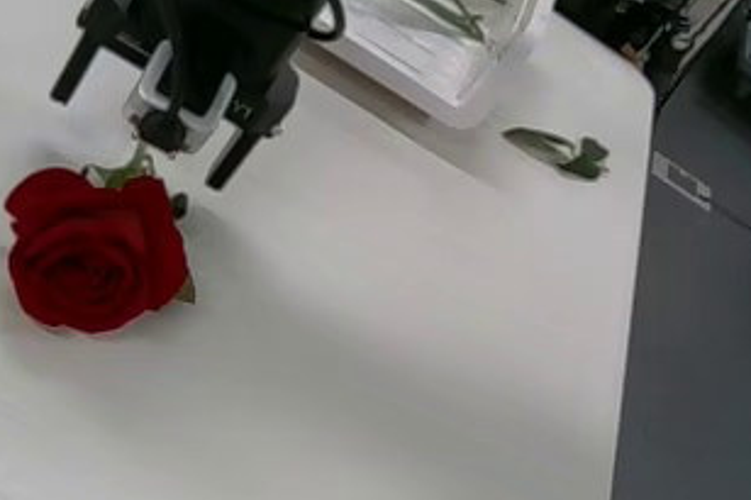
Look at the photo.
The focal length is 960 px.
Question: 3.4 cm wide hole, the rose near (96, 250) pass or not
(yes/no)
Answer: no

Question: Give me the range from the camera to the rose near (96, 250). A rough figure will do.
Answer: 47 cm

Question: How far is the box near (444, 20) to the rose near (96, 250)? A rough figure will do.
Answer: 55 cm

